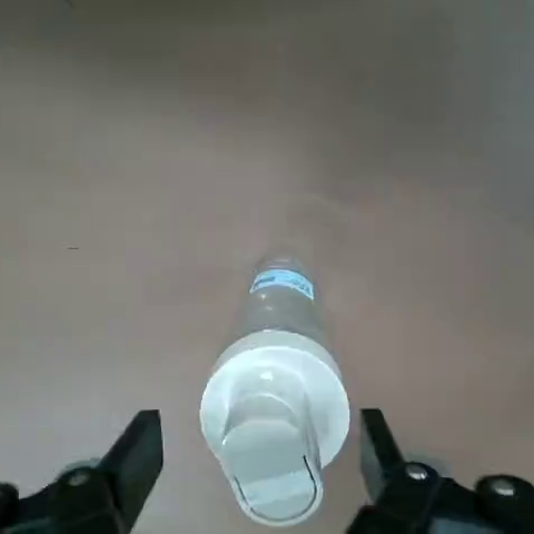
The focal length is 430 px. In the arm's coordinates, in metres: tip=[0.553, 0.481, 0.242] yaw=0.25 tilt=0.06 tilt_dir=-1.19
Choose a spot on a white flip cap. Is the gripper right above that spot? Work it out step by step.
White flip cap: at (274, 429)
Going straight down, the gripper lands at: (263, 419)
Error right in the picture ~ 0.004 m
Error up in the picture ~ 0.008 m (measured in the arm's xy plane; from this camera angle, the point appears below the landing spot)
Picture right, in the arm's axes = (cos(yaw), sin(yaw)) = (cos(0.25), sin(0.25)) = (0.969, 0.247)
Picture up, in the arm's axes = (-sin(yaw), cos(yaw)) = (-0.247, 0.969)
Move = error right * picture right + error up * picture up = 0.004 * (0.969, 0.247) + 0.008 * (-0.247, 0.969) = (0.002, 0.009) m
New position = tip + move = (0.553, 0.481) + (0.002, 0.009) = (0.555, 0.490) m
Distance to move = sqrt(0.002**2 + 0.009**2) = 0.009 m
Lined up (within 0.02 m)? 0.009 < 0.02, so yes
